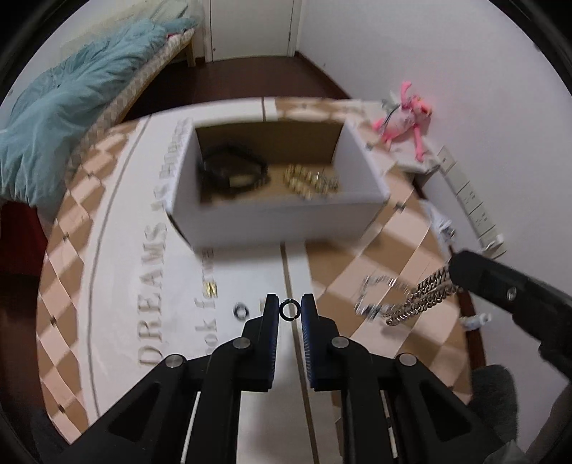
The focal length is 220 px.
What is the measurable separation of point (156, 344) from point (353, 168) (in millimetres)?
264

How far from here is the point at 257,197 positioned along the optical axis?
0.245 meters

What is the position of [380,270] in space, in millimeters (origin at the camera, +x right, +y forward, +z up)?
(100, 214, -40)

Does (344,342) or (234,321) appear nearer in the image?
(344,342)

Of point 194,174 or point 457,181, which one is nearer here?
point 194,174

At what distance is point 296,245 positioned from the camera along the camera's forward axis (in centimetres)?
22.0

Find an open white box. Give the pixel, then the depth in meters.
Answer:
(279, 214), 0.171 meters

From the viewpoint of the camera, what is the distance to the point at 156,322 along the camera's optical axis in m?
0.168

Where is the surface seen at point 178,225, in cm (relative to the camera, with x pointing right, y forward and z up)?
(-8.7, 16.4, 0.6)

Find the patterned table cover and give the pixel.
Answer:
(118, 285)

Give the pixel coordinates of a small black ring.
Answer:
(290, 309)

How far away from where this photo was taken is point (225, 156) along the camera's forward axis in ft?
0.814

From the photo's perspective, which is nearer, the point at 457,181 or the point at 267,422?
the point at 267,422

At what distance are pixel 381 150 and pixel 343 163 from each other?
126 mm

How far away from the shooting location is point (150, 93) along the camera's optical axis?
1.272 meters

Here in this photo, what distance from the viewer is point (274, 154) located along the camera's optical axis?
0.258m

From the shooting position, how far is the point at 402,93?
65.1 cm

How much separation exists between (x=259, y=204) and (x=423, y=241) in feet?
0.686

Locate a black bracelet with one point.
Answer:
(232,171)

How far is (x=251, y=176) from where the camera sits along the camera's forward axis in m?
0.259

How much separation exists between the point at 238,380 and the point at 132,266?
0.642 feet

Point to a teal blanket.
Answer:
(71,106)

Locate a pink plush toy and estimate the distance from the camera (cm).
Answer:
(405,117), 66.9 cm
